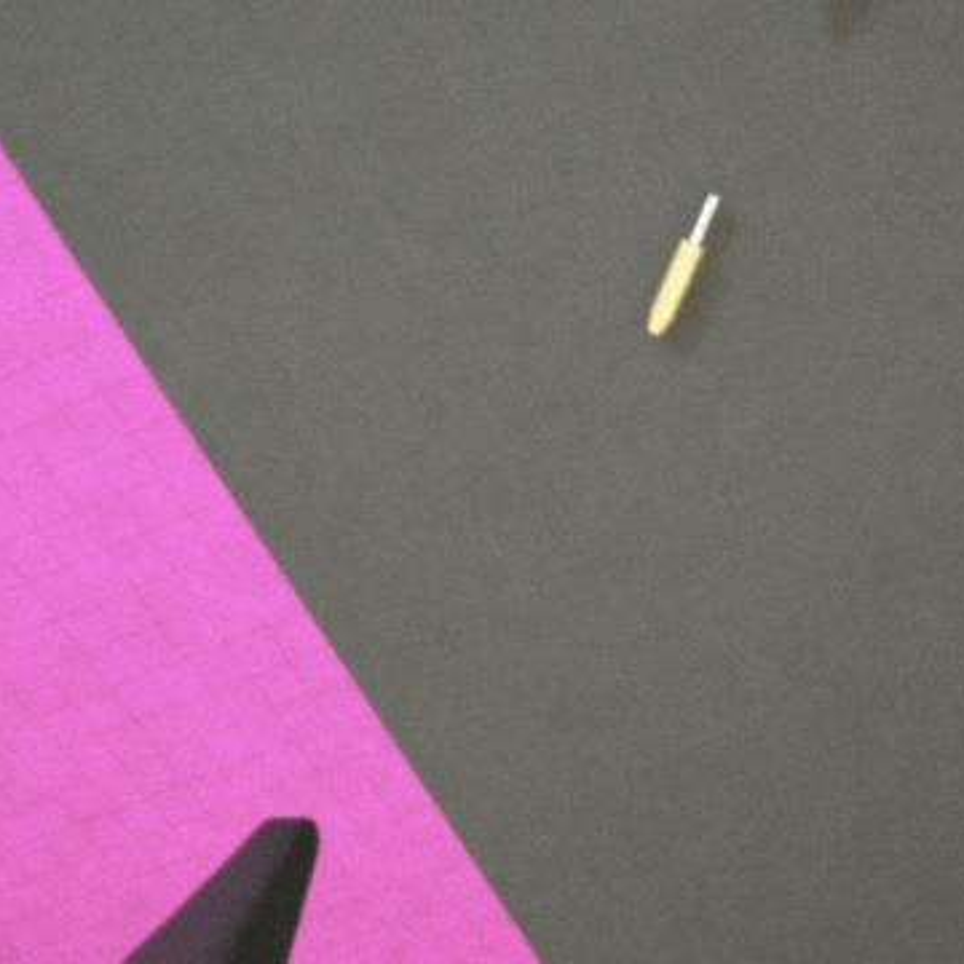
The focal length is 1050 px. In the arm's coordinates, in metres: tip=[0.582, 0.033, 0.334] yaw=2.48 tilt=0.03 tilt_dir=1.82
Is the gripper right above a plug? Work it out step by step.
Plug: at (681, 274)
Spot straight below the gripper: (638, 208)
Error right in the picture ~ 0.014 m
Error up in the picture ~ -0.022 m
Picture right, in the arm's axes = (cos(yaw), sin(yaw)) = (cos(2.48), sin(2.48)) = (-0.789, 0.614)
Picture up, in the arm's axes = (-sin(yaw), cos(yaw)) = (-0.614, -0.789)
Move = error right * picture right + error up * picture up = 0.014 * (-0.789, 0.614) + (-0.022) * (-0.614, -0.789) = (0.002, 0.026) m
Target = tip + move = (0.582, 0.033) + (0.002, 0.026) = (0.584, 0.059) m
Length of the move = sqrt(0.002**2 + 0.026**2) = 0.026 m
Lined up (within 0.02 m)? 0.026 >= 0.02, so no
